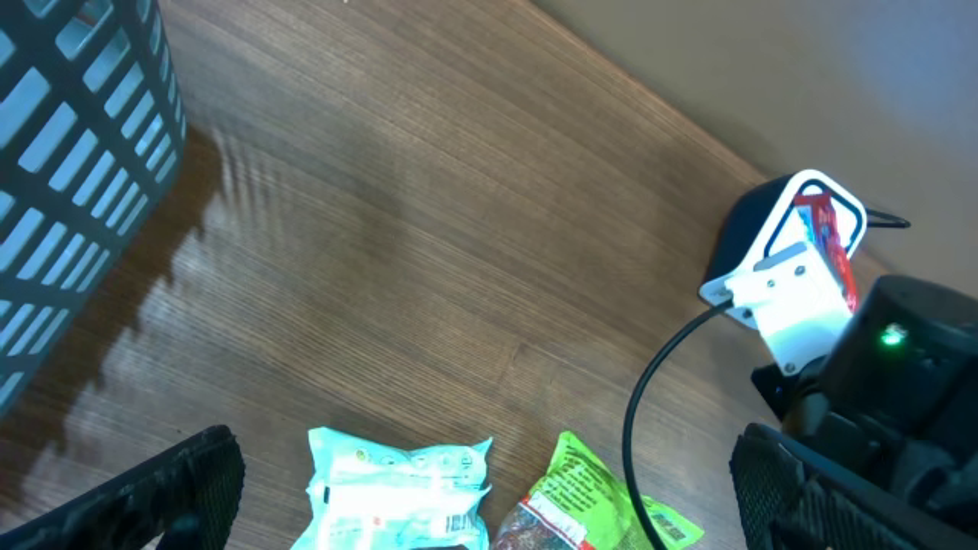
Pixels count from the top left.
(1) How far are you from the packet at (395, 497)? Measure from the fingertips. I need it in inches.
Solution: That's about 9.8 in.
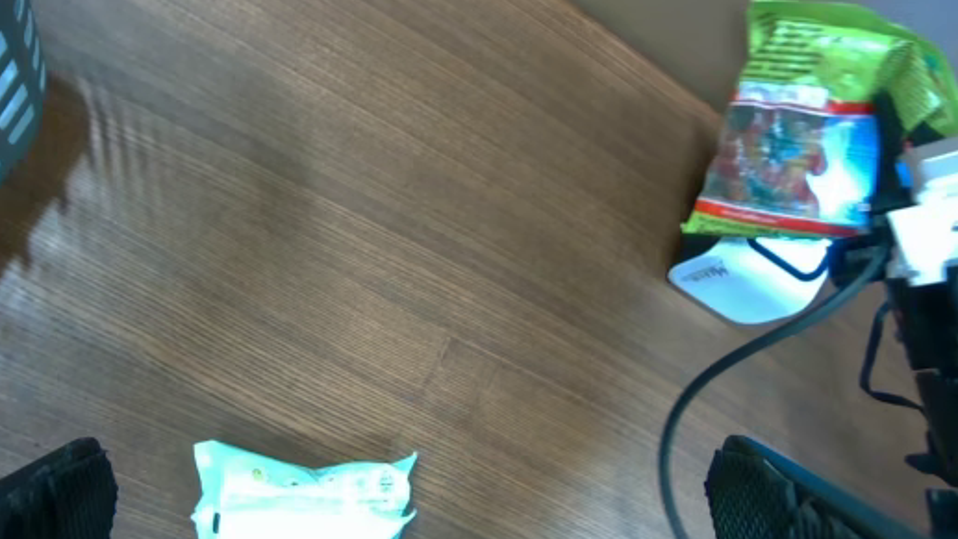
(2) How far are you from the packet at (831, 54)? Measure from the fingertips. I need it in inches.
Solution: That's about 14.2 in.
